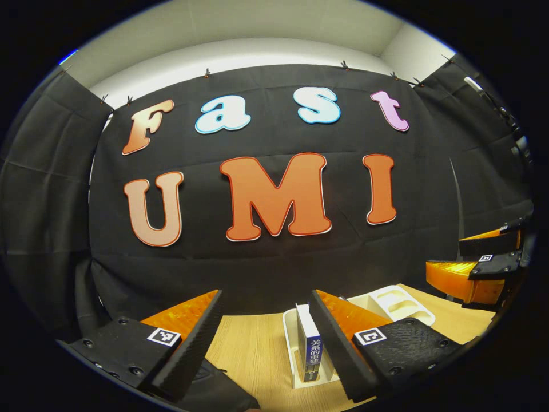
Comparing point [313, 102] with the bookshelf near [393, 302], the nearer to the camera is the bookshelf near [393, 302].
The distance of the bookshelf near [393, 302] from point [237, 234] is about 55 centimeters.
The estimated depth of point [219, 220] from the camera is 61 centimeters.
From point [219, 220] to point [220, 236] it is 7 centimeters.
